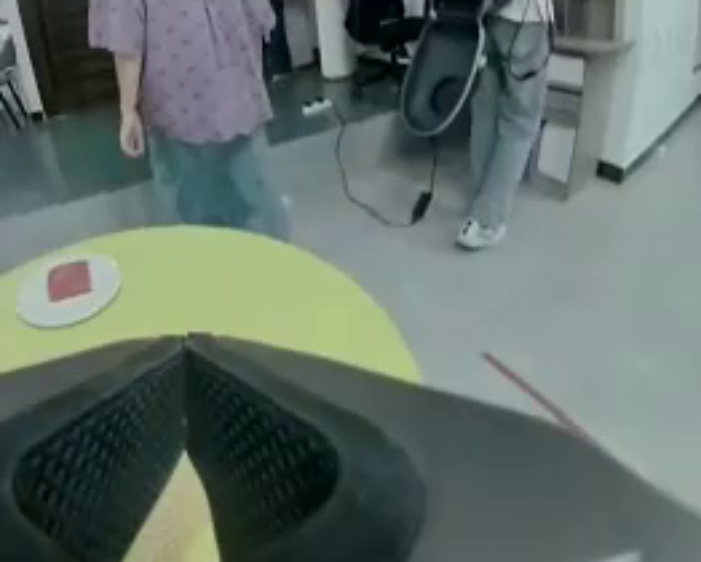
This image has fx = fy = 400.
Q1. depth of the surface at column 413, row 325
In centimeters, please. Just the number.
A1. 150.1

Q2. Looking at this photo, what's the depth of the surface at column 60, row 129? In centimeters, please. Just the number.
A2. 217.7

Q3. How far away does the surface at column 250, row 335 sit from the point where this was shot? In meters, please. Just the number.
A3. 0.460

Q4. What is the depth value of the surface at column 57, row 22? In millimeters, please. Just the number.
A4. 2751

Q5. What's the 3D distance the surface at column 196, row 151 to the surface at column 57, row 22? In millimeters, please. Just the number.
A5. 3710

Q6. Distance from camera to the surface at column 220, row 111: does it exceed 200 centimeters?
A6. No

